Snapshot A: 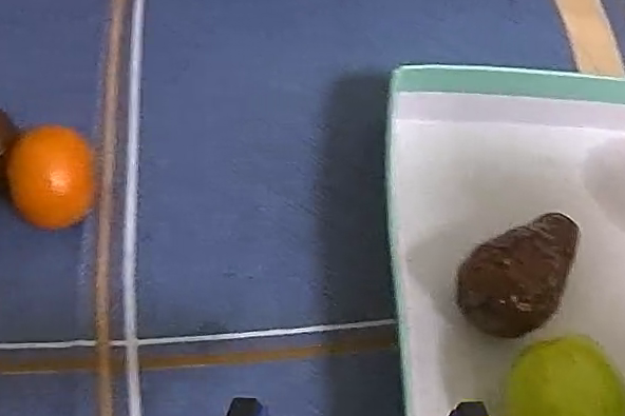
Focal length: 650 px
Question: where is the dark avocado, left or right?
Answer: right

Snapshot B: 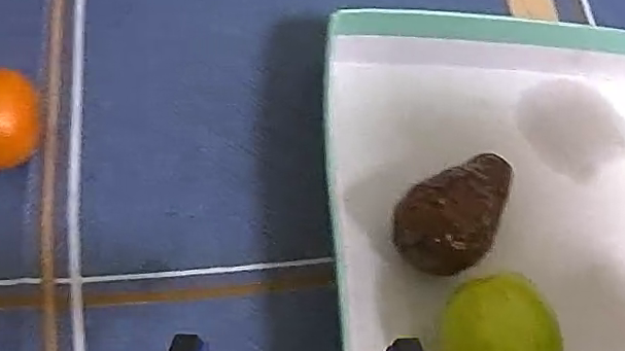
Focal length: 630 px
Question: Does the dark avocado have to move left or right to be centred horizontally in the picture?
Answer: left

